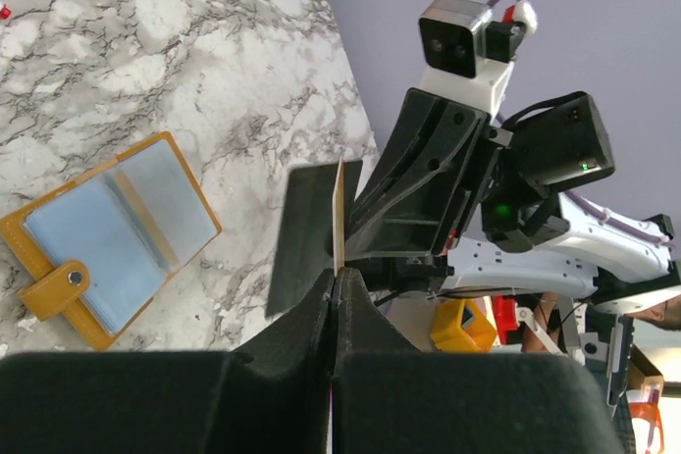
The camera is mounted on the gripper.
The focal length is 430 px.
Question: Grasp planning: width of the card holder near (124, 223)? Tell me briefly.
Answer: 100 millimeters

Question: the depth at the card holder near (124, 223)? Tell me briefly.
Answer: Its depth is about 303 millimeters.

